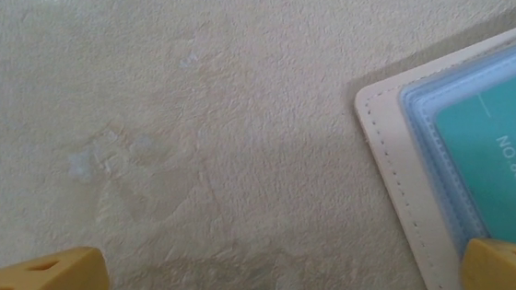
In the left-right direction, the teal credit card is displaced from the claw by 5.7 cm right.
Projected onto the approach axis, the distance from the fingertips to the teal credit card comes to 1.1 cm.
